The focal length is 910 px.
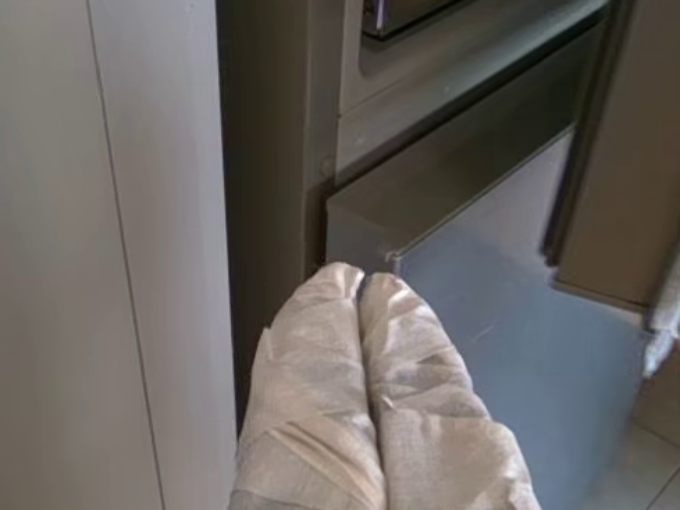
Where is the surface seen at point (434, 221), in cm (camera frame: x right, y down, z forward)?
(4.8, -1.6, 47.2)

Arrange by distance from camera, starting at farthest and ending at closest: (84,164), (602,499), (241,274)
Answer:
(602,499) > (241,274) > (84,164)

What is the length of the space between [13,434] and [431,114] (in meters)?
0.285

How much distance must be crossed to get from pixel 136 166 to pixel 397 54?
0.564 feet

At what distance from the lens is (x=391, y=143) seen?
1.648 ft

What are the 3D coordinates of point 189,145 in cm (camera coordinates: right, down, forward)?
(-6.6, -4.7, 39.7)

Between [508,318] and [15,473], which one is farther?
[508,318]

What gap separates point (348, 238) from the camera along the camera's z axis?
476 millimetres

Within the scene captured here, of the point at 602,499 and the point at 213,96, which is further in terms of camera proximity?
the point at 602,499

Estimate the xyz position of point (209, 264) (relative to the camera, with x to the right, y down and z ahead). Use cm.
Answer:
(-6.5, 0.5, 44.7)

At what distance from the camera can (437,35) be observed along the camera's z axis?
1.679 feet

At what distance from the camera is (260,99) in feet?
1.436

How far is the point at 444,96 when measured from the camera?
524 millimetres

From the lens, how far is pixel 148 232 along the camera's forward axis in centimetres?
39.7

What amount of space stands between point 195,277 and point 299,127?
8.9cm

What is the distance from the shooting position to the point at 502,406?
2.313ft

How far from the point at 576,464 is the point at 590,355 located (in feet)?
0.894

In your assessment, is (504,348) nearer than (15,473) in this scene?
No

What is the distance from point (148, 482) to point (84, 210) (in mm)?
194

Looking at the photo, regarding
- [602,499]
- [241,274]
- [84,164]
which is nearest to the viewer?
[84,164]

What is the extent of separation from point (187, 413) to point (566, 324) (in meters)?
0.374

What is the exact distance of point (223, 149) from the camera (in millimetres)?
457

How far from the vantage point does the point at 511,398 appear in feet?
2.345
